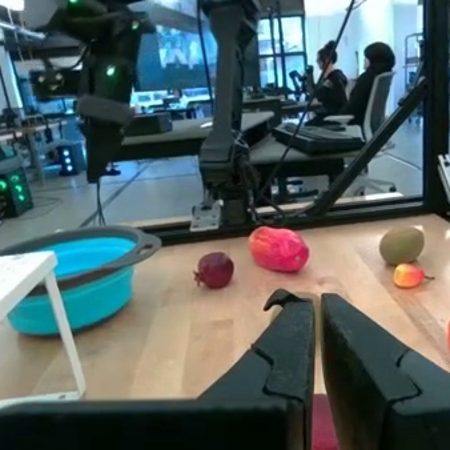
What horizontal direction, left or right, takes the blue bowl at pixel 100,270 to the red fruit at pixel 215,269 in this picture?
=> right
Does the red fruit at pixel 215,269 have a width below 0.07 m?
=> yes
